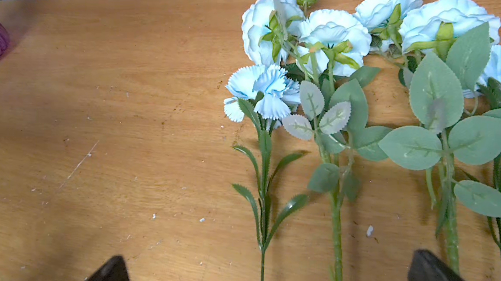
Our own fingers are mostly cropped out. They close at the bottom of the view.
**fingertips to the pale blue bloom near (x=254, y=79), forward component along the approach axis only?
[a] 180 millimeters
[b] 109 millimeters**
[a]

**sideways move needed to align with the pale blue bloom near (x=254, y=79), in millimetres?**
10 millimeters left

